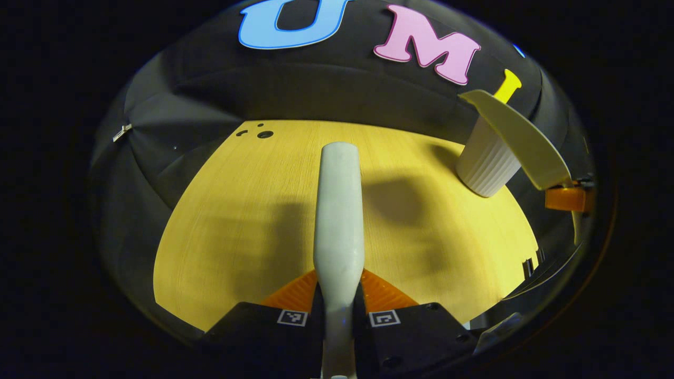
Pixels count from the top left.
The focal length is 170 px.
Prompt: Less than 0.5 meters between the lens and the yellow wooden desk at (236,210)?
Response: Yes

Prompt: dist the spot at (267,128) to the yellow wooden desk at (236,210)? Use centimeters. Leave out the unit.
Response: 39.6

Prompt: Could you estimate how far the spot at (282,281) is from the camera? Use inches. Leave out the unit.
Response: 8.0

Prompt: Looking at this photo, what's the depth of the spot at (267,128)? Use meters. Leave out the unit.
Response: 0.539

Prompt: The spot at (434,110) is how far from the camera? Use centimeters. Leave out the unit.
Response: 50.2

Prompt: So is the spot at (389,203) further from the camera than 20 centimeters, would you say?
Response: Yes

